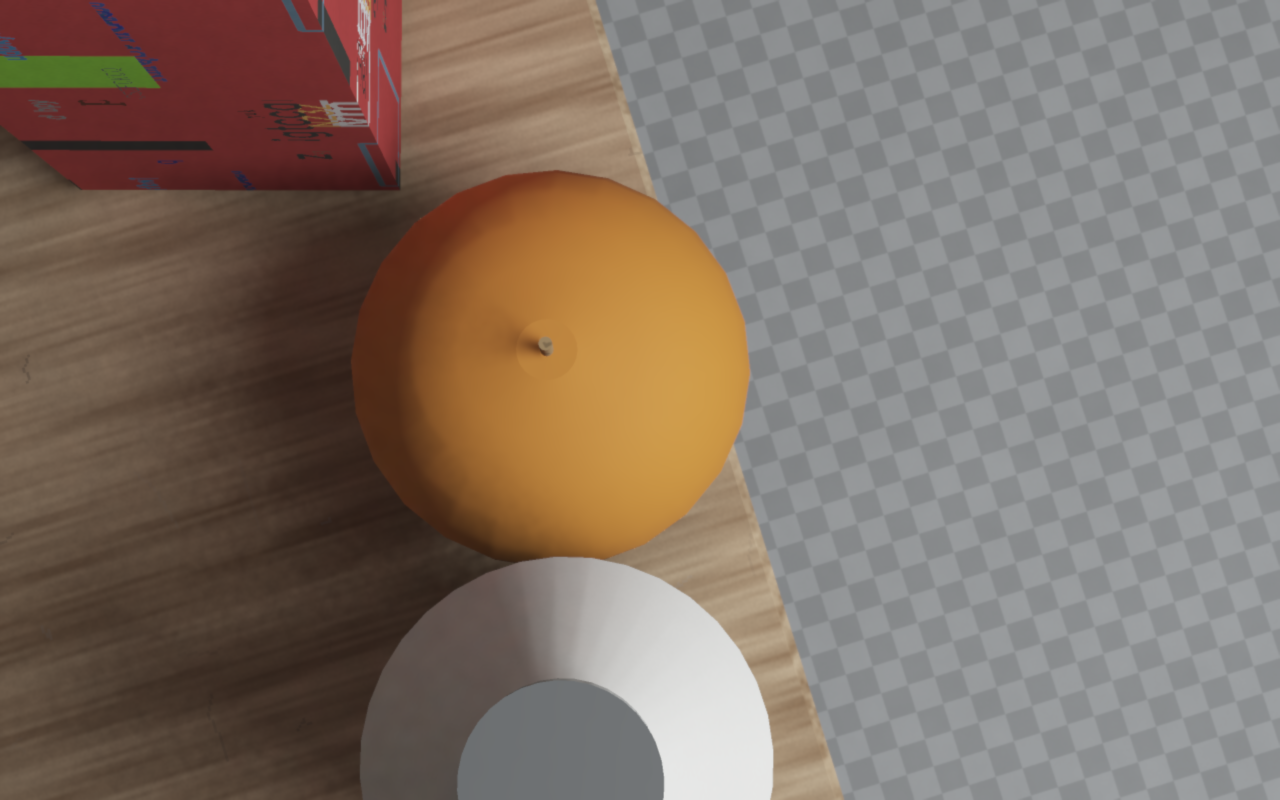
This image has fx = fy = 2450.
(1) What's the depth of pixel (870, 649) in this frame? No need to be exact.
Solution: About 133 cm.
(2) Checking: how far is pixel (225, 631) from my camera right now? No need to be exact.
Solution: About 52 cm.
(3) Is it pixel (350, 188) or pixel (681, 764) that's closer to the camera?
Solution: Pixel (681, 764).
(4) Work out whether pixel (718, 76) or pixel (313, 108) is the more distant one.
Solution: Pixel (718, 76).
